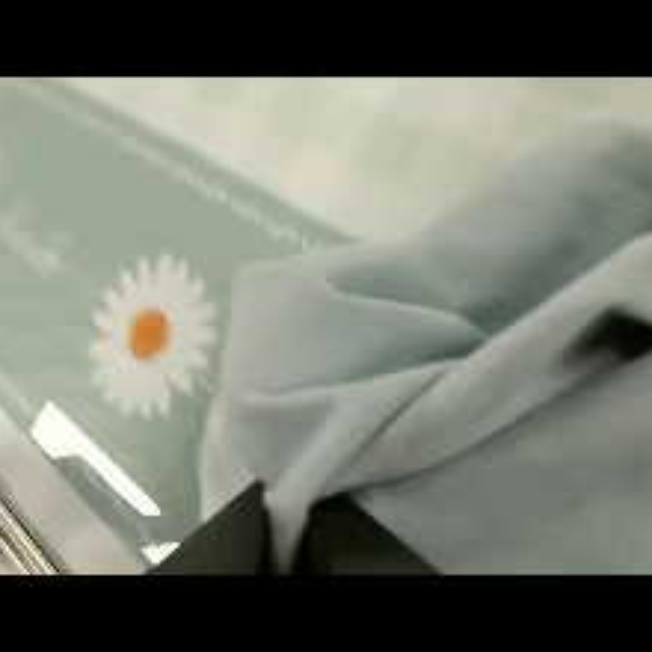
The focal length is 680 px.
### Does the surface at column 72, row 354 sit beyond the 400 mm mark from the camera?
Yes.

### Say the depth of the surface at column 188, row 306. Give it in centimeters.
~47.0 cm.

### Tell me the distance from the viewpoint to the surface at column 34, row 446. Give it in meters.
~0.539 m.

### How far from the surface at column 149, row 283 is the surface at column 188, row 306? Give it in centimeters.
~4.3 cm.

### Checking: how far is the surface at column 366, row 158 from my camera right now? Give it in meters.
~0.414 m.

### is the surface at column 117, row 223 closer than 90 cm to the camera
Yes.

